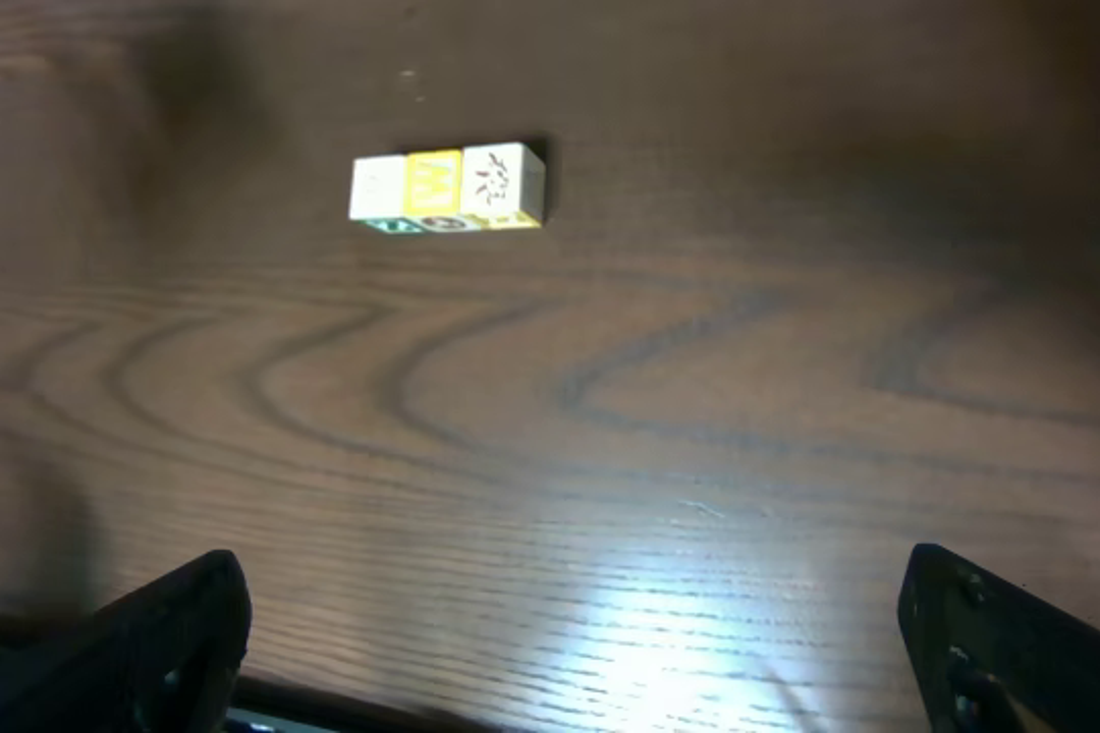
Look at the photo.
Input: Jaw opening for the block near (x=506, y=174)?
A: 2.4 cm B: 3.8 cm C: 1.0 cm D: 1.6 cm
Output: B: 3.8 cm
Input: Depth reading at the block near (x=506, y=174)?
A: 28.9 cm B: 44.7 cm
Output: A: 28.9 cm
